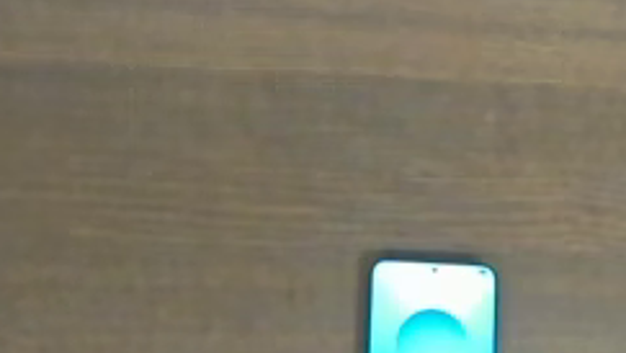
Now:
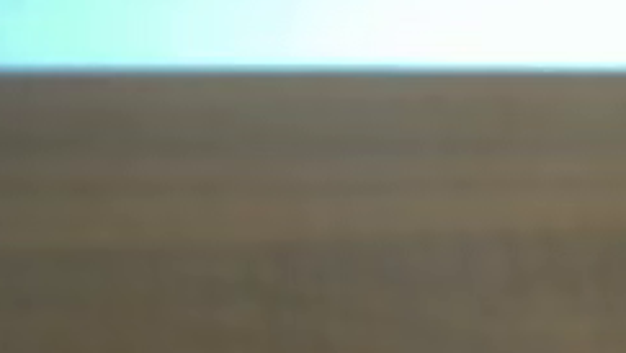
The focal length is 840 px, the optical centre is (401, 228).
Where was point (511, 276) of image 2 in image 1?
[500, 134]
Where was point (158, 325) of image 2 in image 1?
[147, 155]
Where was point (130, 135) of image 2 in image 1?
out of view
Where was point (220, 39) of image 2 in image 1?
out of view
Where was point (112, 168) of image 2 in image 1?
out of view
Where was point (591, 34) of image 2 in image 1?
out of view
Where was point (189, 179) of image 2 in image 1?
out of view
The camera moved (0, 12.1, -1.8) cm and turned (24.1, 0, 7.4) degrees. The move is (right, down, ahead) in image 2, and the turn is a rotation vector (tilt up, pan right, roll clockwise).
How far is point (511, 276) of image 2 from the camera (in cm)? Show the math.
In image 1: (500, 134)
Lens distortion: small
Without the rotation = (500, 134) rotated by (-24.1, 0, -7.4) degrees = (514, 482)
Disparity in y = 482 − 276 = 206 px
Pixels from centre = 482 − 228 = 254 px
Depth = (focal length × move down − pixels from centre × move ahead) / disparity = (840 × 12.1 − 254 × (-1.8)) / 206 = (10164 − (-457.2)) / 206 = 10621.2 / 206 = 51.6 cm
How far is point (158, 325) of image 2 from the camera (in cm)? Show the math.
In image 1: (147, 155)
Lens distortion: small
Without the rotation = (147, 155) rotated by (-24.1, 0, -7.4) degrees = (147, 555)
Disparity in y = 555 − 325 = 230 px
Pixels from centre = 555 − 228 = 327 px
Depth = (focal length × move down − pixels from centre × move ahead) / disparity = (840 × 12.1 − 327 × (-1.8)) / 230 = (10164 − (-588.6)) / 230 = 10752.6 / 230 = 46.8 cm
